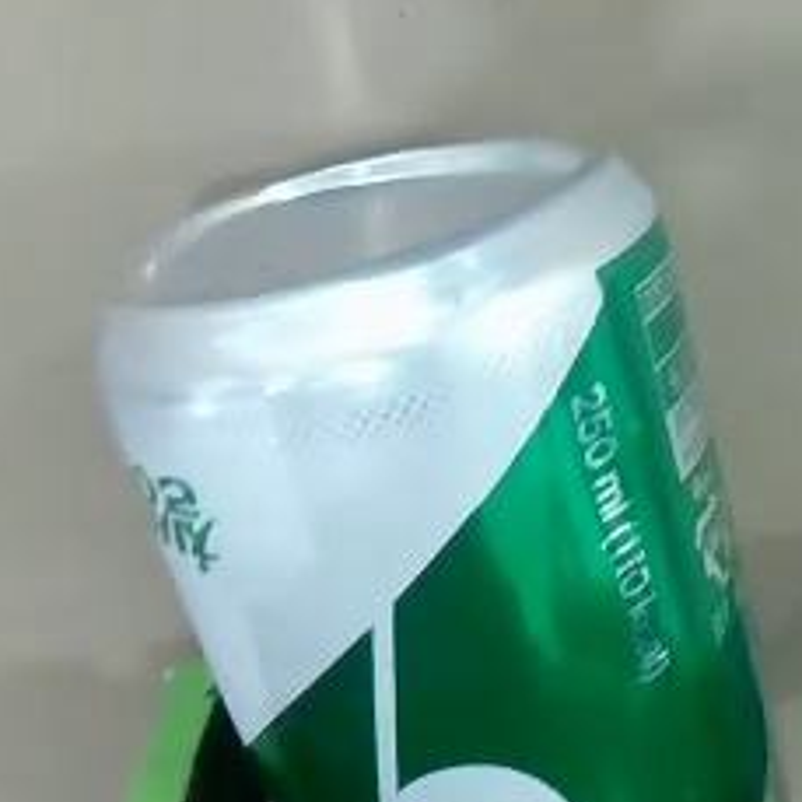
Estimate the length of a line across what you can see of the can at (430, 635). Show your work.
True size ≈ 4.8 cm
Endpoints: (219, 683), (735, 568)
Size in the image = √((735 − 219)² + (683 − 568)²) = 529 px
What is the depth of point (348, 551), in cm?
10.0
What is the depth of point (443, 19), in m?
0.135
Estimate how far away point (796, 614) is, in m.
0.154
